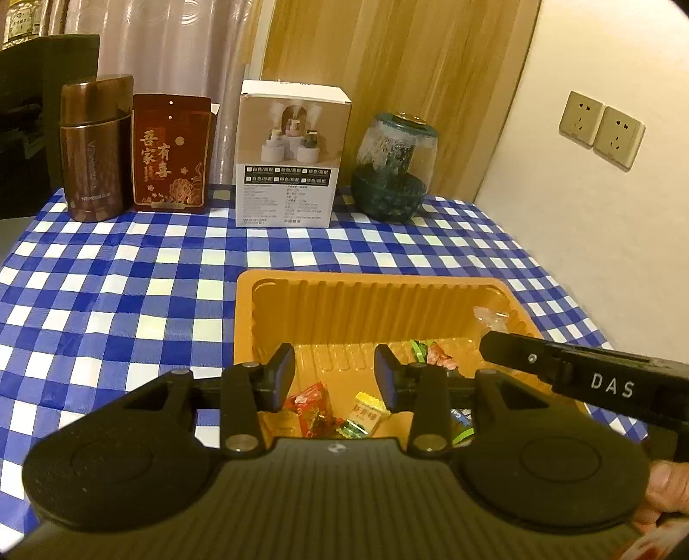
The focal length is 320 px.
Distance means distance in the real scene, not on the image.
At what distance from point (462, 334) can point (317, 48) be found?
0.45 m

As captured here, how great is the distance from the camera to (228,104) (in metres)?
1.11

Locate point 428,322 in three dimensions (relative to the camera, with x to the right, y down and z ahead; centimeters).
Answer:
(9.3, 5.1, 31.1)

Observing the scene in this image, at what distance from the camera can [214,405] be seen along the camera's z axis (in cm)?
8.9

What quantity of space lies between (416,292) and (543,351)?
0.552 feet

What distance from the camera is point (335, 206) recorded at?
516mm

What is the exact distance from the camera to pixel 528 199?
0.55 meters

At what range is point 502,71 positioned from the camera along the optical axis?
493mm

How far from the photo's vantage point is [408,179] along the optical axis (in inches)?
17.87

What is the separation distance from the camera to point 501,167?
0.61m

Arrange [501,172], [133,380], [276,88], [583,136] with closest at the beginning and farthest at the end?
[133,380] → [276,88] → [583,136] → [501,172]

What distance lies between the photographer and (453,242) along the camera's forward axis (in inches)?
20.04

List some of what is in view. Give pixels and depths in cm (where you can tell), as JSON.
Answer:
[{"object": "brown canister", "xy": [93, 149], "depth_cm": 29.8}, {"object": "red snack packet", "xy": [312, 407], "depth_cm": 22.0}, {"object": "yellow packet", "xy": [366, 412], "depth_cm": 23.0}, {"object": "white carton", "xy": [291, 157], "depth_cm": 37.6}, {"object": "orange plastic tray", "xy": [370, 297], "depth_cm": 28.1}, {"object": "glass jar", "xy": [394, 170]}]

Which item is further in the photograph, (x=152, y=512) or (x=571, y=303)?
(x=571, y=303)

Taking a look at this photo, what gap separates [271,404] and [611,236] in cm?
55.9

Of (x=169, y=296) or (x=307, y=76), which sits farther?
(x=307, y=76)

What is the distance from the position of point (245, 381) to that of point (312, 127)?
0.34m

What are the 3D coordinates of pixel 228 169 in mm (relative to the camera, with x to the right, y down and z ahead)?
(-181, -172, 497)
